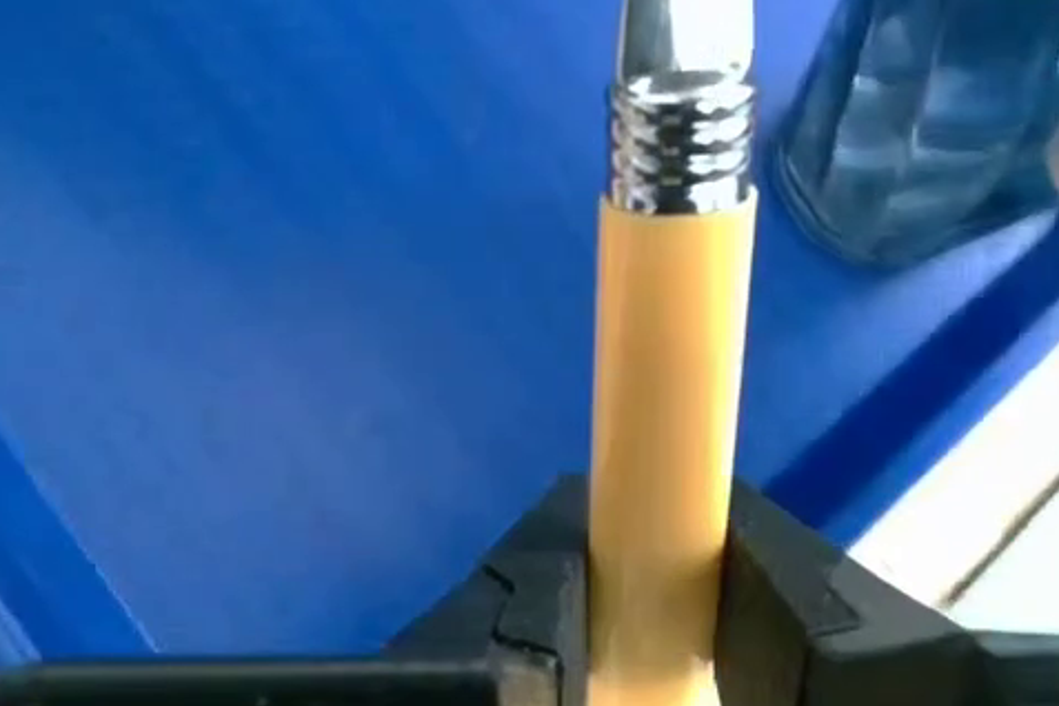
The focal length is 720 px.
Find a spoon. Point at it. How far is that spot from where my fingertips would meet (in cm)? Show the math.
Where the fingertips would meet: at (640, 499), depth ≈ 10.9 cm
Spoon: at (676, 311), depth ≈ 7.1 cm
Forward = object depth - fingertip depth = 7.1 - 10.9 = -3.8 cm
Right of the fingertips ≈ 0.0 cm
Down from the fingertips ≈ -2.5 cm
Straight-line distance = √(forward² + right² + down²) = √((-3.8)² + 0.0² + (-2.5)²) = 4.5 cm
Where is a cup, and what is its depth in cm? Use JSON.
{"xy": [951, 101], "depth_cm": 16.0}
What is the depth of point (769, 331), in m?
0.21
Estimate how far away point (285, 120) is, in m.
0.21
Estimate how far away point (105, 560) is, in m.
0.18
